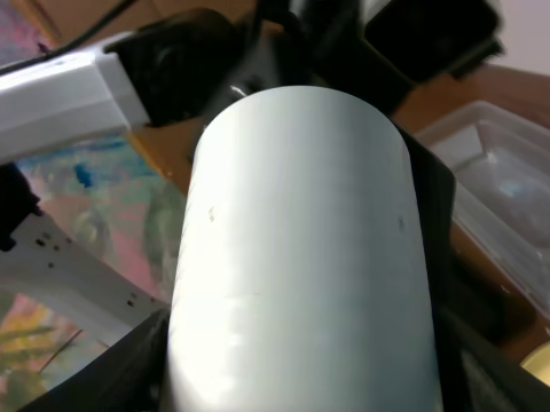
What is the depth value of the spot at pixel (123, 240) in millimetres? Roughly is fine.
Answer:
Its depth is about 1011 mm.
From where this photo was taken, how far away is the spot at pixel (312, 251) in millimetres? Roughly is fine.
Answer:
It's 74 mm away.
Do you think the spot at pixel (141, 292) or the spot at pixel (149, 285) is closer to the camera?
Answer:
The spot at pixel (141, 292), by the look of it.
